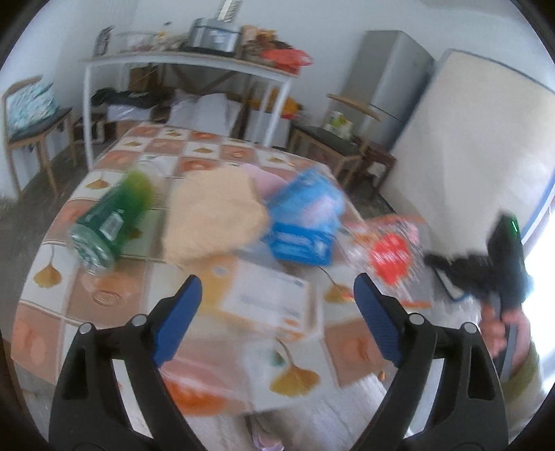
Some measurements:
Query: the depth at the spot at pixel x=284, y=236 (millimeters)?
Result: 265 millimeters
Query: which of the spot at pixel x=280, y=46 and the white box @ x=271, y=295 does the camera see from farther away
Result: The spot at pixel x=280, y=46
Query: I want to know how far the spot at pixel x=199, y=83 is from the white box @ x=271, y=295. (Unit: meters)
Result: 2.269 meters
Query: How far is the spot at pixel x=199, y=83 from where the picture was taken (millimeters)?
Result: 1740 millimeters
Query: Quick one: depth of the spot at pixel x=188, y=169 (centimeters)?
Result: 40.4 centimeters
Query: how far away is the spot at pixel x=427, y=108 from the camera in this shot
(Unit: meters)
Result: 1.397 meters
